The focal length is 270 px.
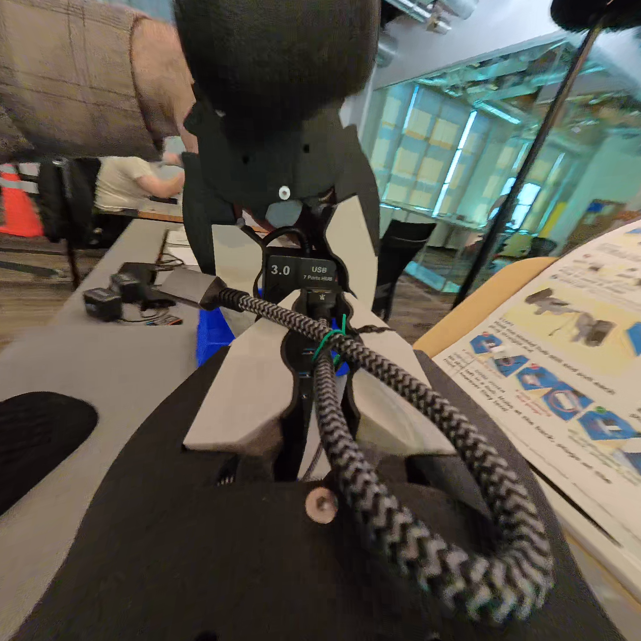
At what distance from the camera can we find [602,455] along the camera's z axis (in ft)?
0.694

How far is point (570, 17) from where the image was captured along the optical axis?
46.31 inches

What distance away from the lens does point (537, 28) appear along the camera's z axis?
7.376 ft

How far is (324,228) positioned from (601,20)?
1.893 meters

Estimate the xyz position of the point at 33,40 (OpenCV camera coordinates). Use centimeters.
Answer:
(-15.7, -15.3, 14.7)

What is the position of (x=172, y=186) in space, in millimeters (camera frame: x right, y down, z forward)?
(-911, -825, 1655)

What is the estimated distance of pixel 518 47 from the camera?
242.9 cm

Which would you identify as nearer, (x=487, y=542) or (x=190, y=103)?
(x=487, y=542)

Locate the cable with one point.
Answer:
[399,416]

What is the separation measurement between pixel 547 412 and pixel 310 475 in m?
0.278

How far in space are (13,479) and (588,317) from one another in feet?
2.014

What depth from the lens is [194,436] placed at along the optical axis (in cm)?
6.5

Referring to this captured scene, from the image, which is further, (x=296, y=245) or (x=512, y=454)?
(x=296, y=245)

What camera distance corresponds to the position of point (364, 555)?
44 mm

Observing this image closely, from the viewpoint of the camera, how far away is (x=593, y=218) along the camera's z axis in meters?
4.426

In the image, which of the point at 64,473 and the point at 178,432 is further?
the point at 64,473

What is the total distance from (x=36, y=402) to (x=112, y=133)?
1.242ft

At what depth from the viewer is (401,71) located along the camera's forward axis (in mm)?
3748
